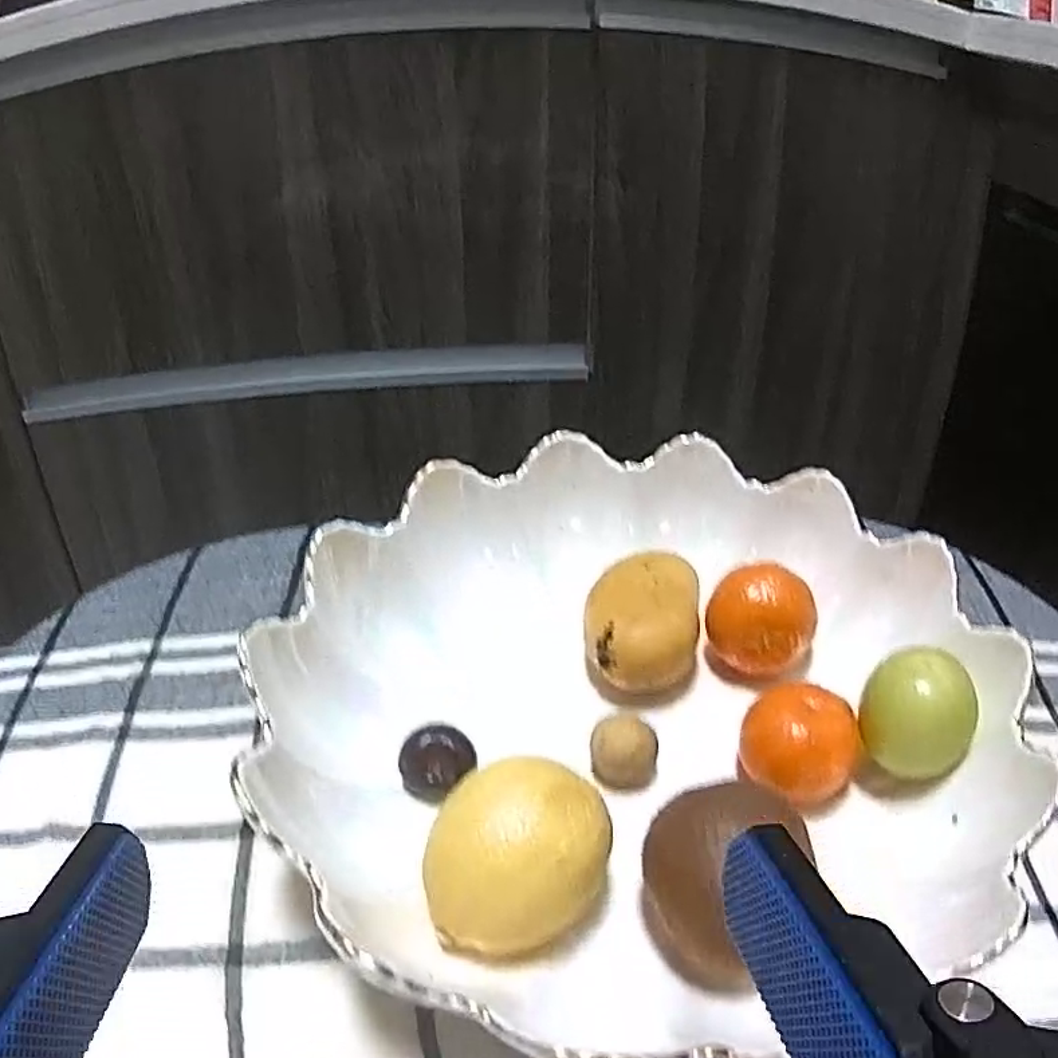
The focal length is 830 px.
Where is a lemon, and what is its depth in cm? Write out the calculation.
Location: (516, 874)
Endpoints: (423, 860), (609, 860)
Span in pixels = 609 − 423 = 186 px
True span ≈ 5.5 cm
Distance from the camera = focal length × true span / span in pixels = 830 × 5.5 / 186 = 24.5 cm
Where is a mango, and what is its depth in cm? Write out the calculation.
Location: (641, 624)
Endpoints: (583, 626), (699, 626)
Span in pixels = 699 − 583 = 116 px
True span ≈ 4.7 cm
Distance from the camera = focal length × true span / span in pixels = 830 × 4.7 / 116 = 33.6 cm
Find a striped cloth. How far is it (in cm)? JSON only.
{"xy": [125, 720], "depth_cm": 34.4}
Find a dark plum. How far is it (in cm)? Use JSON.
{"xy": [436, 760], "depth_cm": 28.6}
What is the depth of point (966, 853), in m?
0.227
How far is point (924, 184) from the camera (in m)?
0.629
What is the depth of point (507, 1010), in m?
0.216
